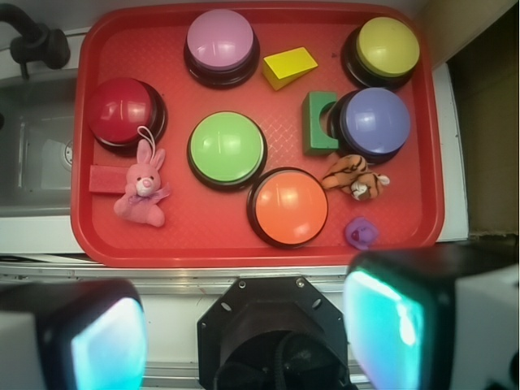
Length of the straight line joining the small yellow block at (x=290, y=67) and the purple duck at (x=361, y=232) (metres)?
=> roughly 0.198 metres
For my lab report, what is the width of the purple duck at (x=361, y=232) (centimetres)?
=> roughly 3.2 centimetres
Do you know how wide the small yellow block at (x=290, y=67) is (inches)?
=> roughly 1.3 inches
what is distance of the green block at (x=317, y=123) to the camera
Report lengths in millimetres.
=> roughly 276 millimetres
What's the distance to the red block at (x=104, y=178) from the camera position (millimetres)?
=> roughly 290 millimetres
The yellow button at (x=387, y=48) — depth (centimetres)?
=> roughly 27.5 centimetres
